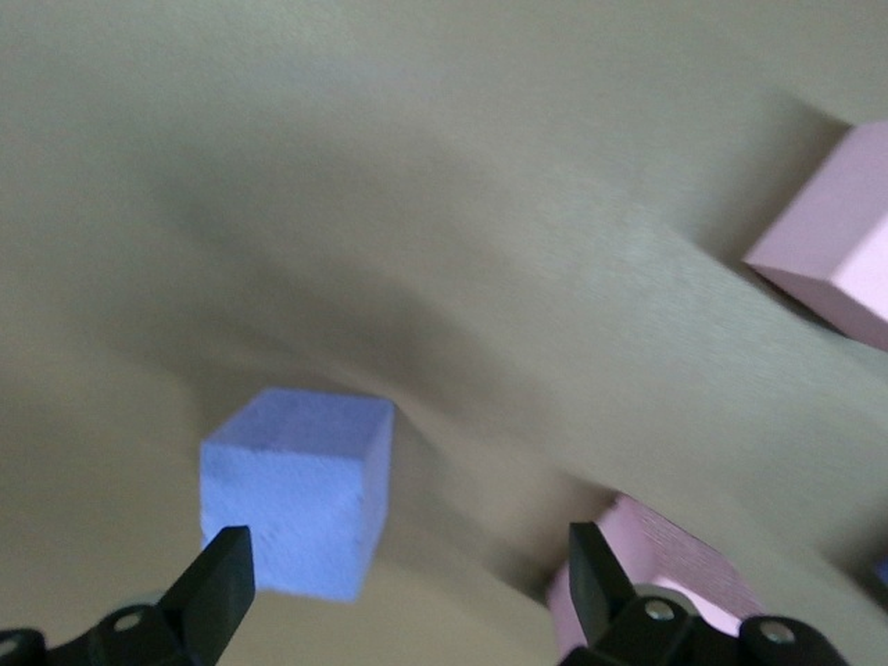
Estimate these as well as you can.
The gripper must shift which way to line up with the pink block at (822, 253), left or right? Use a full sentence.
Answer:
Aligning the TCP with the pink block at (822, 253) requires a shift to the right.
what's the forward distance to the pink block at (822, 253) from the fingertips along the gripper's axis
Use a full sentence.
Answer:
Only counting the approach direction, the pink block at (822, 253) is forward of the fingertip plane by 0.7 inches.
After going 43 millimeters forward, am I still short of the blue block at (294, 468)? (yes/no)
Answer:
No
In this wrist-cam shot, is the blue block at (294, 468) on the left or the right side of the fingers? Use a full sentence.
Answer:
To center on the blue block at (294, 468), the arm must translate left.
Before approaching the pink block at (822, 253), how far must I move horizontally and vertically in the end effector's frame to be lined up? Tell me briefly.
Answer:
You'd move 5.3 inches right and 3.3 inches up.
